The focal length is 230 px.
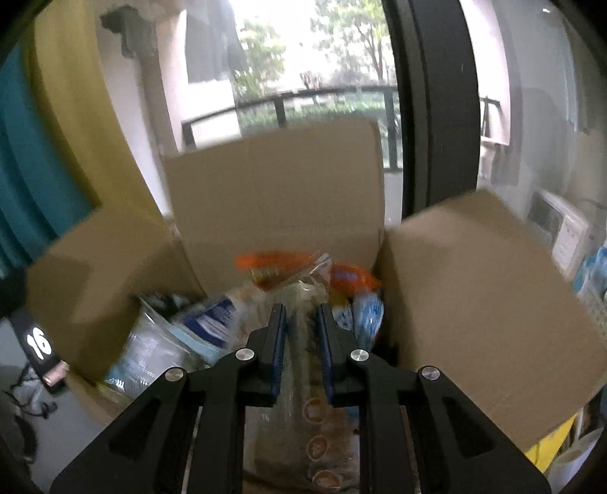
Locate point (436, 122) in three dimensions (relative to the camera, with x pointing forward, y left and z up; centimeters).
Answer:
(16.2, -12.3, 11.3)

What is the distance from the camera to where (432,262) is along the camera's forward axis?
153 mm

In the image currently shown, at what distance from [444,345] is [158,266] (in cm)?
30.5

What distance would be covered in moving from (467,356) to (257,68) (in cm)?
174.4

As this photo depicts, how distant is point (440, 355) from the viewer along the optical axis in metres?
0.099

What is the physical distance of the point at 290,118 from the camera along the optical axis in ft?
4.667

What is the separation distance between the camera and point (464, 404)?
0.047 meters

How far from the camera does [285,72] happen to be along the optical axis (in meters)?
1.237

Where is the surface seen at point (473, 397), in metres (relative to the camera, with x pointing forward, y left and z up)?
(0.069, -0.080, -0.068)

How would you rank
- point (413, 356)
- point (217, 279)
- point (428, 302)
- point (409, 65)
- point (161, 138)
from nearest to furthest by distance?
point (413, 356) → point (428, 302) → point (409, 65) → point (217, 279) → point (161, 138)

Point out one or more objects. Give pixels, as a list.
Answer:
- clear snack bag [304, 399]

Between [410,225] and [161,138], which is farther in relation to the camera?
[161,138]

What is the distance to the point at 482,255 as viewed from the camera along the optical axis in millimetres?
124

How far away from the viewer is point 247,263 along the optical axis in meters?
0.242

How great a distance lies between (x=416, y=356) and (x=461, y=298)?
0.045 m

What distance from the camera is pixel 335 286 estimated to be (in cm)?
21.7

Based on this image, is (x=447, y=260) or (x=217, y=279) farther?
(x=217, y=279)

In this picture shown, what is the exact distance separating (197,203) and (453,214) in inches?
11.02
